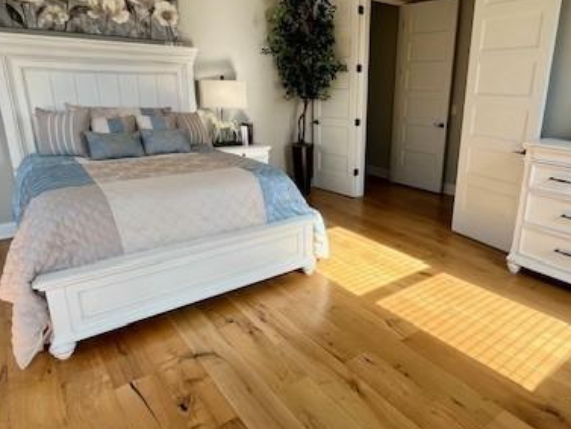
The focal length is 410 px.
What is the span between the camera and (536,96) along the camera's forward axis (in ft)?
8.72

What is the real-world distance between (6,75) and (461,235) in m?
3.90

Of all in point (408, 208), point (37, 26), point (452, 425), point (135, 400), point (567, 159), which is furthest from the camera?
point (408, 208)

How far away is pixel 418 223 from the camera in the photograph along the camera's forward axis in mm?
3865

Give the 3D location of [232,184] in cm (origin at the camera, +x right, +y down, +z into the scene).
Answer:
(-29, -18, 249)

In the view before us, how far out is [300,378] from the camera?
189cm

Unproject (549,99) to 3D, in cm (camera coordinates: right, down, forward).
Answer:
(198, -86, 274)

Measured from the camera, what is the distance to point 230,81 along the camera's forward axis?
4.17 m

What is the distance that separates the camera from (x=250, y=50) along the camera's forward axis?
14.8ft

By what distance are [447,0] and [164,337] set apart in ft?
15.0

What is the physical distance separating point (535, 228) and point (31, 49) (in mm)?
4021

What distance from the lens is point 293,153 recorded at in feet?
16.1

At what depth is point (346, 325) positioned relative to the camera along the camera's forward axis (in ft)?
7.42

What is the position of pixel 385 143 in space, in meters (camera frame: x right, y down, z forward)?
(1.50, -1.05, 5.77)

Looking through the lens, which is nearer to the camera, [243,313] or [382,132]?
[243,313]

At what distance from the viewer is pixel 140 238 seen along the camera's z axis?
7.31 ft

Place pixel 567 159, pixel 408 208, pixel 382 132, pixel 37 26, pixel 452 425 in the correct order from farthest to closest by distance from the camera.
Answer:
pixel 382 132 → pixel 408 208 → pixel 37 26 → pixel 567 159 → pixel 452 425

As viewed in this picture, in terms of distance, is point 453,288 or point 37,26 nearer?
point 453,288

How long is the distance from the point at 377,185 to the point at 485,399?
13.0ft

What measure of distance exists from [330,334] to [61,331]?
129 cm

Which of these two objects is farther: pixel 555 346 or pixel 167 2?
pixel 167 2

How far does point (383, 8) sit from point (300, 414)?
5361mm

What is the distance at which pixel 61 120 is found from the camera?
335 cm
